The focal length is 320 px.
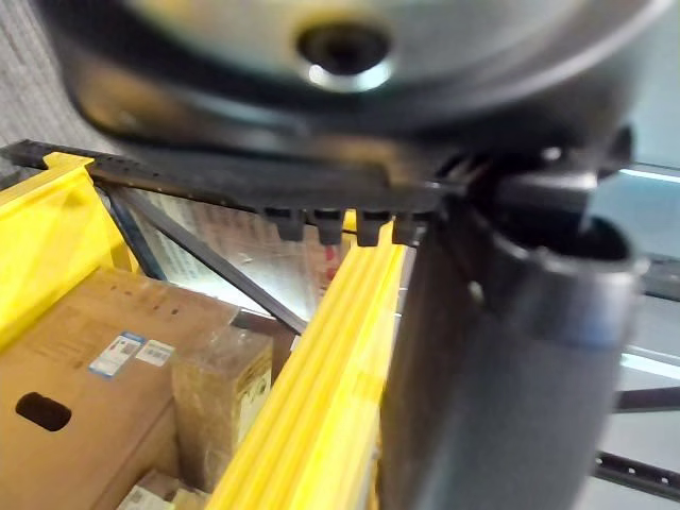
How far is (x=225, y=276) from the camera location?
56.8cm

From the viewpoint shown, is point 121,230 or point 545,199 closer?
point 545,199

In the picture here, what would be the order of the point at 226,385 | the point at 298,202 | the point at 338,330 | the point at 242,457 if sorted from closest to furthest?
the point at 298,202, the point at 242,457, the point at 338,330, the point at 226,385

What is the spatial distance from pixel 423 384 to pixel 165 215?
62.9 centimetres

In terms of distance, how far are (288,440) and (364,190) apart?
188 mm

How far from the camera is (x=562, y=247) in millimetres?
58

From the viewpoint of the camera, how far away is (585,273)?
44 millimetres

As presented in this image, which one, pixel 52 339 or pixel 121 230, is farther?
pixel 121 230

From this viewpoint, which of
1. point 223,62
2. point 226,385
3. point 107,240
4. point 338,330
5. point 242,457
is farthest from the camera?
point 107,240

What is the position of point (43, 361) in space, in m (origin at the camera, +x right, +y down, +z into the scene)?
(-0.429, 0.119, 0.429)

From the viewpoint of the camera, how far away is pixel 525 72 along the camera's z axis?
4.0cm

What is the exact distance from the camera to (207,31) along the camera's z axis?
0.038 meters

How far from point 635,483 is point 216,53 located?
775 mm

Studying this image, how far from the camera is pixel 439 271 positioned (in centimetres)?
6.1

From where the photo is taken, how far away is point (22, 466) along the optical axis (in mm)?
339

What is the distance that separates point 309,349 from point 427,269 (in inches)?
7.65

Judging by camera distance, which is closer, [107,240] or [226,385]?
[226,385]

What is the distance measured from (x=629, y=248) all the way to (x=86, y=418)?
0.513 metres

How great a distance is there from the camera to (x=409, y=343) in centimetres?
7.1

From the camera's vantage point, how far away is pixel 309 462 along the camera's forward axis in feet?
0.631

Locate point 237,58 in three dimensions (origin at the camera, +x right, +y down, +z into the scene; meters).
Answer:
(-0.015, -0.028, 0.040)

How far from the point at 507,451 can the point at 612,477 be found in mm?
693

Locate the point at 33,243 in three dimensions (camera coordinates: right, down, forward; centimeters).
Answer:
(-50.0, -4.9, 48.4)
